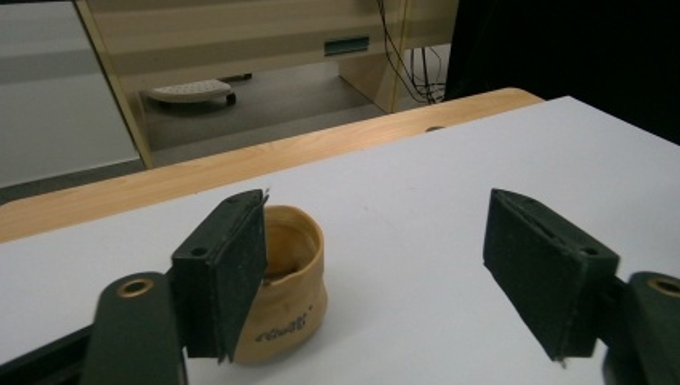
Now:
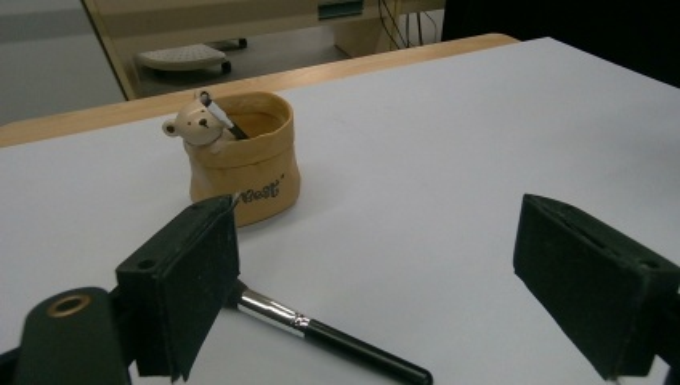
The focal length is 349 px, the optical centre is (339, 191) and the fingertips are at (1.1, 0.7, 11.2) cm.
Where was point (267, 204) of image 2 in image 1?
[291, 337]
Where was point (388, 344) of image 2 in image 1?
out of view
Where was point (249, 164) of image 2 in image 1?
[277, 306]
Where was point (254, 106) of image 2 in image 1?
[277, 220]
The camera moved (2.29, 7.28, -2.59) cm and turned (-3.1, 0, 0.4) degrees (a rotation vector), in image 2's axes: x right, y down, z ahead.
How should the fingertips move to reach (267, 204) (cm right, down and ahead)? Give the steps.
In image 1: (291, 337)
Lens distortion: small
Without the rotation = (291, 337) rotated by (3.1, 0, -0.4) degrees = (293, 316)
Disparity in y = 316 - 204 = 112 px
Pixels from centre = 316 - 191 = 125 px
Depth = (focal length × move down - pixels from centre × move ahead) / disparity = (349 × 7.28 - 125 × (-2.59)) / 112 = (2540.72 - (-323.75)) / 112 = 2864.47 / 112 = 25.6 cm
Right of the camera = (x - centre x) × depth / focal length = (267 - 339) × 25.6 / 349 = -5.3 cm
Down from the camera = (y - centre y) × depth / focal length = (204 - 191) × 25.6 / 349 = 1.0 cm
Offset = (right, down, depth) - fingertips = (-5.3, 1.0, 25.6) - (1.1, 0.7, 11.2) = (-6.4, 0.3, 14.4) cm
Is that point where the fingertips would close? no
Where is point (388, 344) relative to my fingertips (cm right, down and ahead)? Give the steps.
In image 1: out of view, so can't triangulate
Depth ≈ 20.1 cm
Right of the camera = (x - centre x) × depth / focal length = (388 - 339) × 20.1 / 349 = 2.8 cm
Down from the camera = (y - centre y) × depth / focal length = (344 - 191) × 20.1 / 349 = 8.8 cm
Offset = (right, down, depth) - fingertips = (2.8, 8.8, 20.1) - (1.1, 0.7, 11.2) = (1.7, 8.1, 8.9) cm
Is that point where the fingertips would close? no
